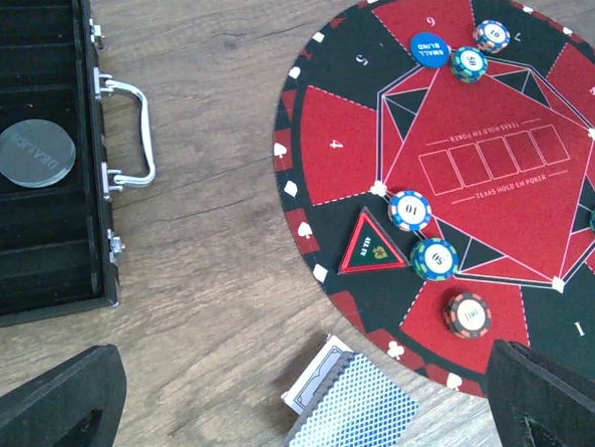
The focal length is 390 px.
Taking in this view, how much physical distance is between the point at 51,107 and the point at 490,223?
0.436m

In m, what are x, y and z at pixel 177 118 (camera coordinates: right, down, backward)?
(-0.117, -0.102, -0.382)

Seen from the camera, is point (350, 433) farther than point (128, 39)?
No

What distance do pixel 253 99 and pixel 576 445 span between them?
0.385m

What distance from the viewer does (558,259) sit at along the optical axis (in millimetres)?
399

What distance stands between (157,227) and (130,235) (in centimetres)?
2.2

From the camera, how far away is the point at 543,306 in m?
0.381

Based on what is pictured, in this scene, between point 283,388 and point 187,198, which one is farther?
point 187,198

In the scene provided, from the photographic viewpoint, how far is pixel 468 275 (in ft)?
1.239

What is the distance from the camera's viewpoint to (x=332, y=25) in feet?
1.461

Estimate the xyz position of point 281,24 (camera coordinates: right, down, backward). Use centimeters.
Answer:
(-1.8, -22.2, -43.7)

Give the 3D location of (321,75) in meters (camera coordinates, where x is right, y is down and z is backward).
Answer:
(0.026, -0.158, -0.421)

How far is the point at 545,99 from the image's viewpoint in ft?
1.522

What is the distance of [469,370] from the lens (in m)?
0.350

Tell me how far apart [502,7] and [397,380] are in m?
0.480

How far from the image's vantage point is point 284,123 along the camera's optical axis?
1.299ft

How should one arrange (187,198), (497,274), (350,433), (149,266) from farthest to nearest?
(497,274)
(187,198)
(149,266)
(350,433)

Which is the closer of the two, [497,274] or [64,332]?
[64,332]

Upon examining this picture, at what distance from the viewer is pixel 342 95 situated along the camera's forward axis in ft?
1.369

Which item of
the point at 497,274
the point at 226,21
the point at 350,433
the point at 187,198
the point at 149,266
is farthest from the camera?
the point at 226,21

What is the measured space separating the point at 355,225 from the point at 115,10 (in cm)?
33.3

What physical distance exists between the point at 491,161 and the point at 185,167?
32.1 centimetres

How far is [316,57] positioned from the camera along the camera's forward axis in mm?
427
